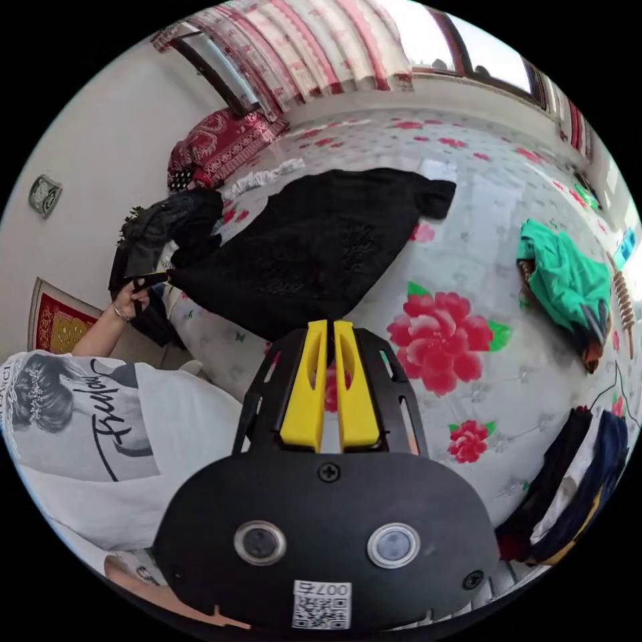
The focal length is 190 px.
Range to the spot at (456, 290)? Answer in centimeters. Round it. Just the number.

32

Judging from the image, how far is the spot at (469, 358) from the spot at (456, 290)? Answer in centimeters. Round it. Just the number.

14

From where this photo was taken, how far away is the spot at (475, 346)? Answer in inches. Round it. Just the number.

11

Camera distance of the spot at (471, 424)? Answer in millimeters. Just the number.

229

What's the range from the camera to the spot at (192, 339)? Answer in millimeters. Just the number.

539

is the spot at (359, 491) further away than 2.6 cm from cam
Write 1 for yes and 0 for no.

1

